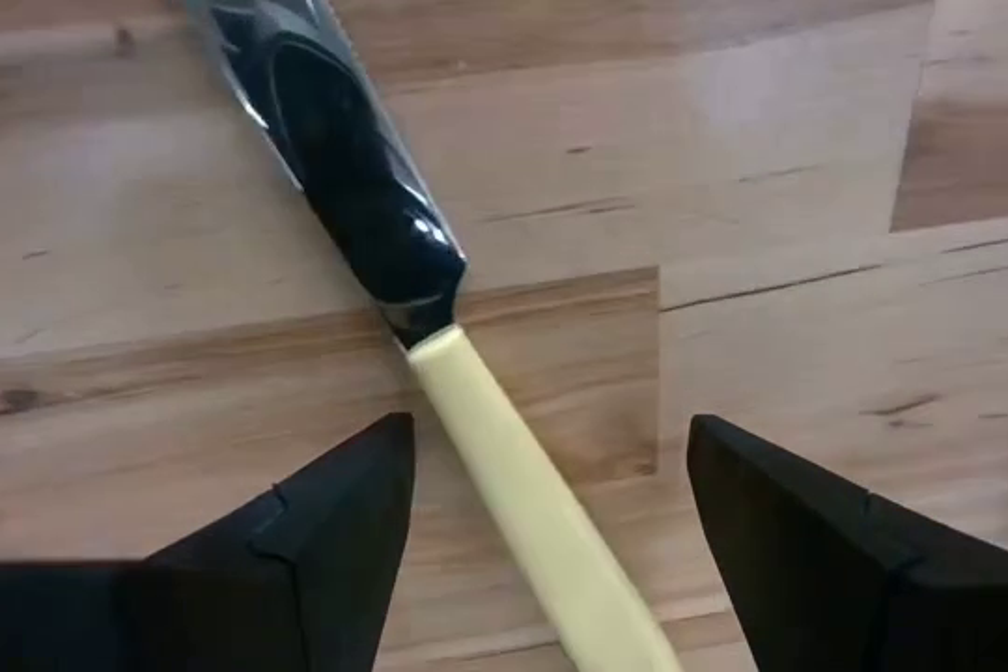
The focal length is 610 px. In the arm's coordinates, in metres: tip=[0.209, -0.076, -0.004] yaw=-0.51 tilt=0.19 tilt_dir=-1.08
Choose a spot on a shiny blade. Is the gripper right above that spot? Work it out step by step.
Shiny blade: at (279, 43)
Where the gripper would land: (555, 433)
Gap right in the picture ~ -0.039 m
Gap up in the picture ~ 0.066 m
Picture right, in the arm's axes = (cos(yaw), sin(yaw)) = (cos(-0.51), sin(-0.51)) = (0.873, -0.488)
Picture up, in the arm's axes = (-sin(yaw), cos(yaw)) = (0.488, 0.873)
Move = gap right * picture right + gap up * picture up = -0.039 * (0.873, -0.488) + 0.066 * (0.488, 0.873) = (-0.002, 0.077) m
Goal = tip + move = (0.209, -0.076) + (-0.002, 0.077) = (0.207, 0.001) m
Length of the move = sqrt((-0.002)**2 + 0.077**2) = 0.077 m
Lined up (within 0.02 m)? 0.077 >= 0.02, so no
